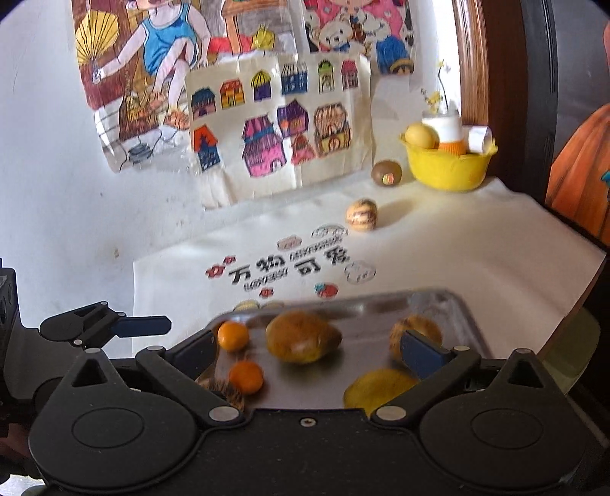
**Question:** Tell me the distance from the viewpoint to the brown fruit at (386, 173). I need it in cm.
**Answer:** 55 centimeters

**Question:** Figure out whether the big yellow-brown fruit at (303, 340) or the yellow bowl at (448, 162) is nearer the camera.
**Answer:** The big yellow-brown fruit

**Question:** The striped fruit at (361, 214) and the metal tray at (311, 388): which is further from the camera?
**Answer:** The striped fruit

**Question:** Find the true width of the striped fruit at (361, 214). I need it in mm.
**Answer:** 50 millimeters

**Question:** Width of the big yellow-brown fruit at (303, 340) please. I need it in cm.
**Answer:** 5 centimeters

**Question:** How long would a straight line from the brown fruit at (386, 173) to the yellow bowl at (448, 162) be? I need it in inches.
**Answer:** 5 inches

